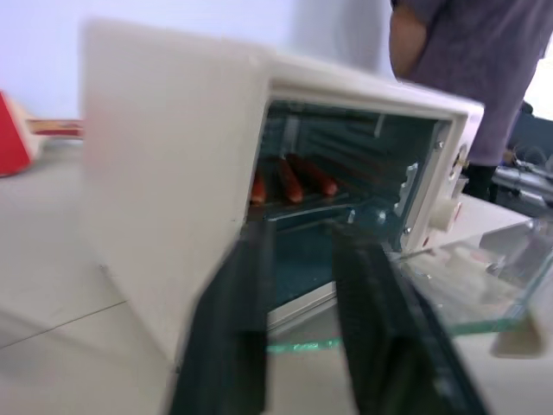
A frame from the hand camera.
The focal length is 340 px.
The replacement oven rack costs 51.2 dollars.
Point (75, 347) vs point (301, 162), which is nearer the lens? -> Closer: point (75, 347)
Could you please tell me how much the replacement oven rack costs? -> 51.2 dollars
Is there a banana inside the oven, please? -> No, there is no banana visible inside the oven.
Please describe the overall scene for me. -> A white toaster oven sits on a light surface with its glass door open and some reddish sausages on the rack inside. Dark, blurry gripper fingers reach in from the bottom of the view. Someone in a dark top is standing behind the oven, and part of a red object shows at the left.
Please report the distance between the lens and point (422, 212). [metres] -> About 0.360 m.
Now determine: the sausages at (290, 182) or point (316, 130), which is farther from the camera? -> Farther: point (316, 130)
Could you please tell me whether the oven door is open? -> Yes, it's open.
